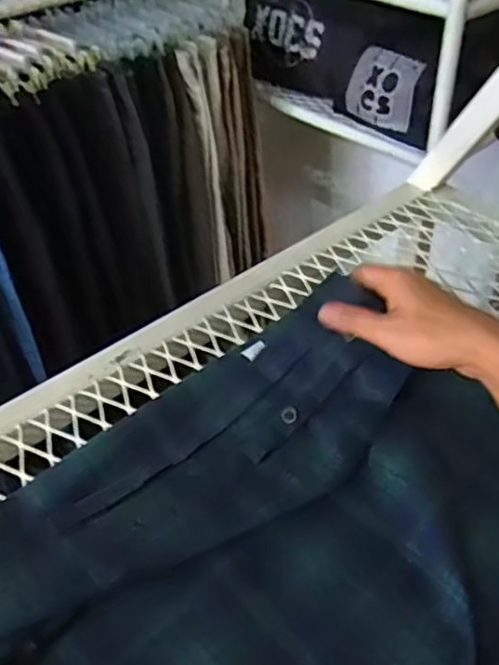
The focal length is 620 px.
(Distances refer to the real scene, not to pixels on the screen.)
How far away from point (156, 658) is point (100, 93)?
0.977 m

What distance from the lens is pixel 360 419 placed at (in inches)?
19.45

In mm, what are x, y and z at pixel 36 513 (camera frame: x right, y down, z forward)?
(-152, 129, 446)

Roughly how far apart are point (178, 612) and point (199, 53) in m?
1.077

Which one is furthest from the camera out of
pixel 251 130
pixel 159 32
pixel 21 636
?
pixel 251 130

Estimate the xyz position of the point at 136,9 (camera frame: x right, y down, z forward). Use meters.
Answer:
(-0.235, -0.669, 1.296)

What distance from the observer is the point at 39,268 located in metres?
1.209

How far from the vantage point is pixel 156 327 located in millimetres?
627

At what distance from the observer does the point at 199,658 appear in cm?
38.7

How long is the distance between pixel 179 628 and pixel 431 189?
592 mm

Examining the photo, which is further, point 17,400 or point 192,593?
point 17,400

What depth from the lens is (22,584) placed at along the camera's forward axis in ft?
1.264

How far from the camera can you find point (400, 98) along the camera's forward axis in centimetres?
124.0

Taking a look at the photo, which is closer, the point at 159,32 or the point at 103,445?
the point at 103,445

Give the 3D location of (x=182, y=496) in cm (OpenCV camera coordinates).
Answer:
(-4.8, 11.8, 44.9)

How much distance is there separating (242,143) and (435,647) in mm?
1186

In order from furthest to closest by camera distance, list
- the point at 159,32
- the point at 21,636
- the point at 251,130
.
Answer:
1. the point at 251,130
2. the point at 159,32
3. the point at 21,636

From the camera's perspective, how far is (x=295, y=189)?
6.575ft

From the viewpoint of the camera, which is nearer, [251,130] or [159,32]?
[159,32]

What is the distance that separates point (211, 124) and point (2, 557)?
1.082m

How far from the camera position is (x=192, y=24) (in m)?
1.246

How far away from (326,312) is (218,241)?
1.035m

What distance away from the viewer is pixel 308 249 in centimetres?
70.0
